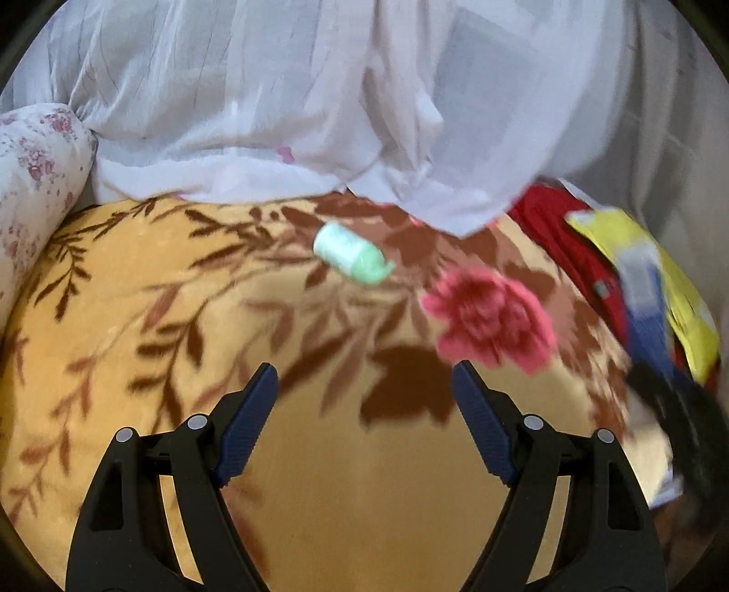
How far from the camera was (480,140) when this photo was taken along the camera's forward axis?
0.408 m

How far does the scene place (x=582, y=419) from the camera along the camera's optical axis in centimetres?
21.3

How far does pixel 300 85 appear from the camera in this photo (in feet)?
1.011

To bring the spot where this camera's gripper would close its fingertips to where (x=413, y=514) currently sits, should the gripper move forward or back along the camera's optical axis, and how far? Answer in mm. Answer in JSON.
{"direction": "forward", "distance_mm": 22}

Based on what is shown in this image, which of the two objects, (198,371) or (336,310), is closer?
(198,371)

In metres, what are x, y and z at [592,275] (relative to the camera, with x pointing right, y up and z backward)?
(0.408, 0.037, -0.386)

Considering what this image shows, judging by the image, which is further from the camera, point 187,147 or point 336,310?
point 187,147

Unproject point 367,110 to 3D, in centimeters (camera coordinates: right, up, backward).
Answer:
(0.2, 27.9, -35.5)

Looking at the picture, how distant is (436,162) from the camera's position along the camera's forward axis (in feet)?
1.482

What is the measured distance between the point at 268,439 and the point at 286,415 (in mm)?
25

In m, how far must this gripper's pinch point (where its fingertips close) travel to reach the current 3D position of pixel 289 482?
0.117

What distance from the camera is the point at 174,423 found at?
165 mm

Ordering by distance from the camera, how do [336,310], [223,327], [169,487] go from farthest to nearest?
[336,310] > [223,327] > [169,487]

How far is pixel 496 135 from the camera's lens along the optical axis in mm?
394

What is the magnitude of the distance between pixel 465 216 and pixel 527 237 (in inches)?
6.34

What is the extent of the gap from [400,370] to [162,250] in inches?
12.67

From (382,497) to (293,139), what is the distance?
17.92 inches

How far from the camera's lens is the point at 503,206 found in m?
0.428

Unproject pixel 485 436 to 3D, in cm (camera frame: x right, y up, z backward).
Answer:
(3.8, -4.5, -7.7)

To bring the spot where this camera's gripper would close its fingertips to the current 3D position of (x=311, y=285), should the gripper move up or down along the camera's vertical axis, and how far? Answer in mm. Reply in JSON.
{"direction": "up", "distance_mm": 47}

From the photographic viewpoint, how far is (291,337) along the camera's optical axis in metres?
0.248

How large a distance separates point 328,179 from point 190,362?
34.6 centimetres

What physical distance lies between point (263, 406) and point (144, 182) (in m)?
0.478

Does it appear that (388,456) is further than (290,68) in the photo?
No

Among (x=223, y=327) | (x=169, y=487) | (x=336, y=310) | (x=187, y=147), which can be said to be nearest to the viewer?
(x=169, y=487)

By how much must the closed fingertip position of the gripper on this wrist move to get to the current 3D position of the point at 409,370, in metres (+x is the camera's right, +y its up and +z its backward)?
(0.040, -0.034, -0.122)

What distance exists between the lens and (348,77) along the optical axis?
0.961 ft
